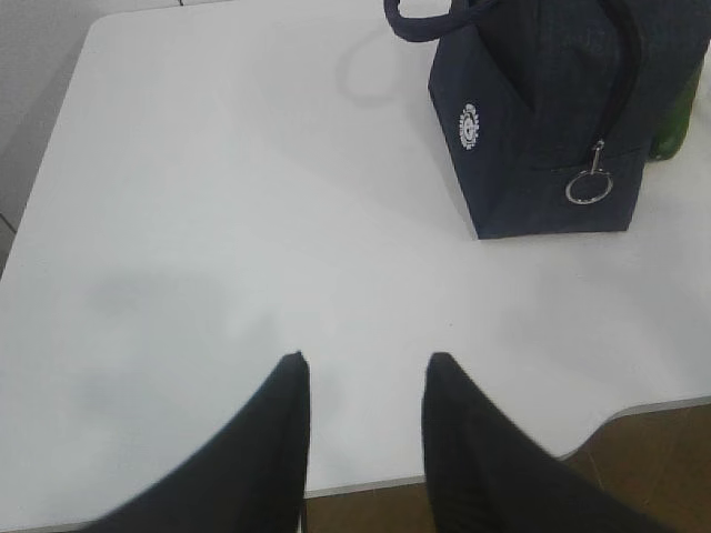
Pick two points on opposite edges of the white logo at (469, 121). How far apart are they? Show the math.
Physical span ~ 3.6 cm
Edges: (469, 103), (469, 149)
Span in pixels = 149 - 103 = 46 px
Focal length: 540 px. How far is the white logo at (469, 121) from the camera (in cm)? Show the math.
Depth = focal length * physical span / span in pixels = 540 * 3.6 / 46 = 42.3 cm
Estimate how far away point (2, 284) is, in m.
0.461
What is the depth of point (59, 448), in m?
0.374
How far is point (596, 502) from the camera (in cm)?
6.7
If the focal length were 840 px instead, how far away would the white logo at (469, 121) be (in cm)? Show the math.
Depth = focal length * physical span / span in pixels = 840 * 3.6 / 46 = 65.7 cm
